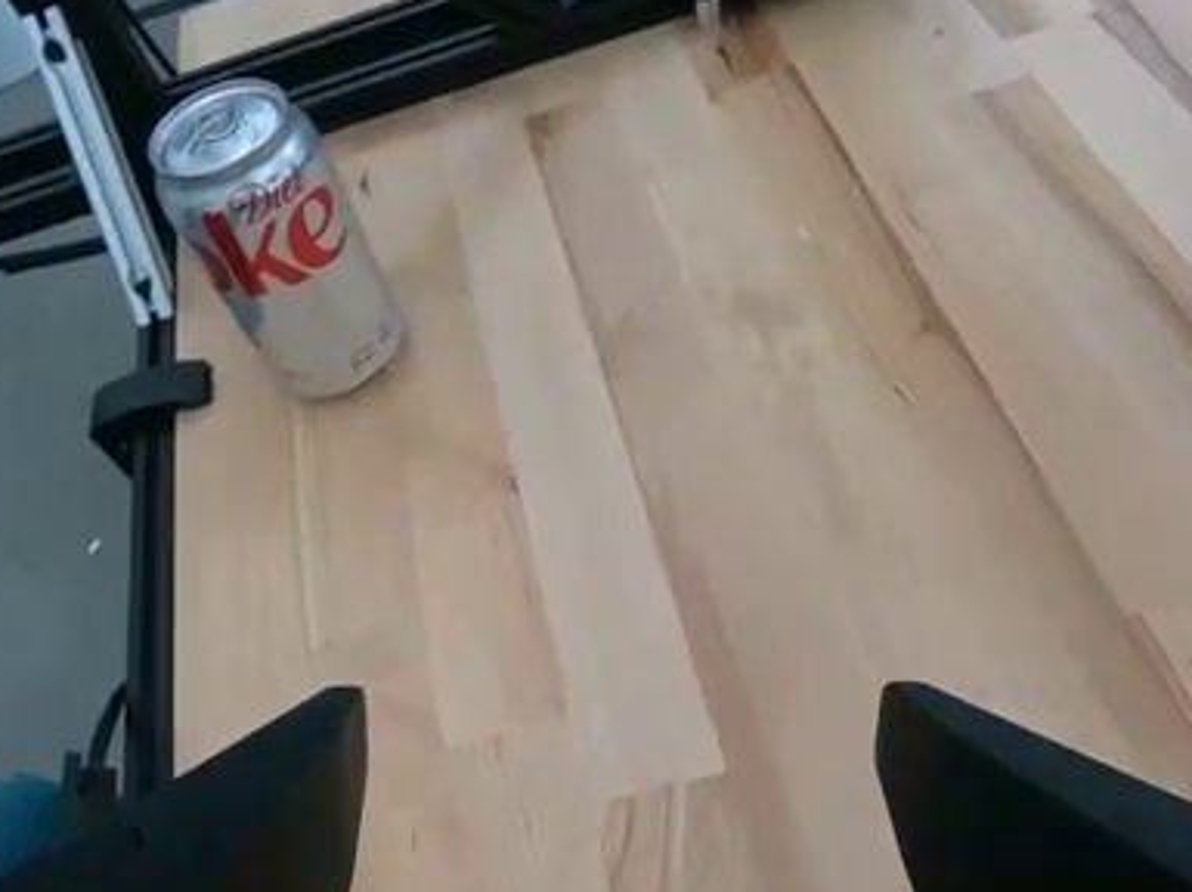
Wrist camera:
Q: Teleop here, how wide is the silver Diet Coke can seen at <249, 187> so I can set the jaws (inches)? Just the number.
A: 2.3
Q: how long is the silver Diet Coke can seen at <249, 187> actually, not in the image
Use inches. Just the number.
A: 5.0
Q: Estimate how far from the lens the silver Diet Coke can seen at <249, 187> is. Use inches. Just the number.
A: 14.2
